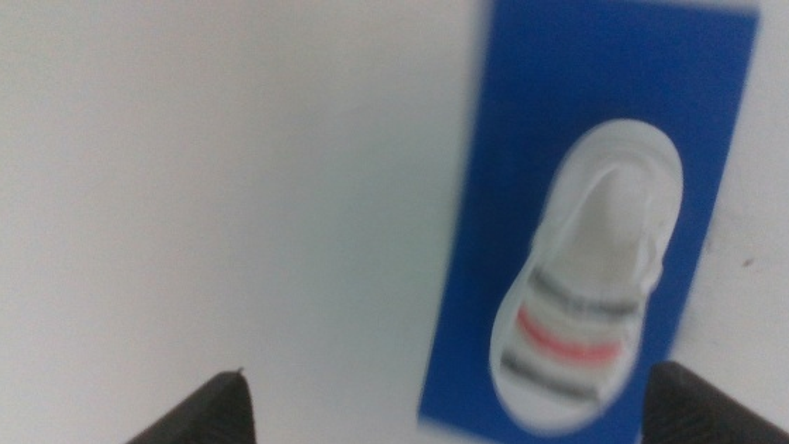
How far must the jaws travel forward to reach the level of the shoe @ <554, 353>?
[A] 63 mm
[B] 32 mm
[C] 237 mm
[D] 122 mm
D

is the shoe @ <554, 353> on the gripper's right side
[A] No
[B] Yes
B

